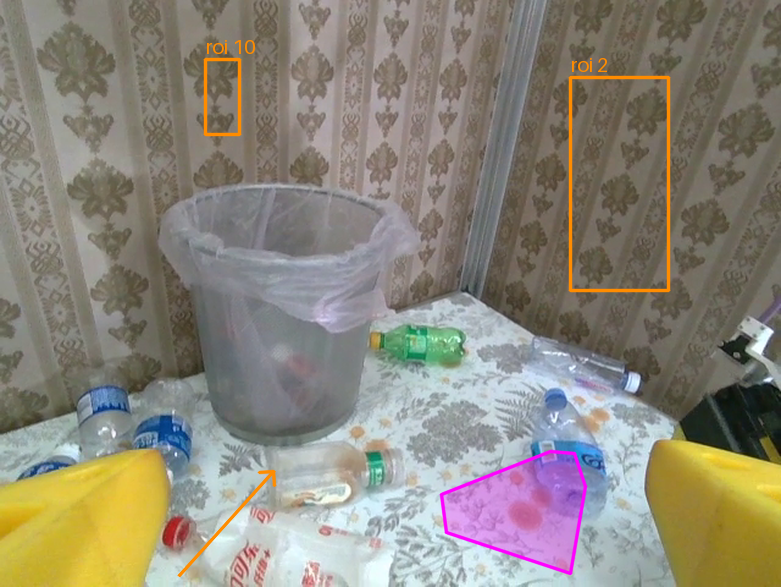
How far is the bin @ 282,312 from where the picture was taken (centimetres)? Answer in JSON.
{"estimate_cm": 50.5}
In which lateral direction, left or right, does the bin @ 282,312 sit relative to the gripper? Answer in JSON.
{"estimate": "left"}
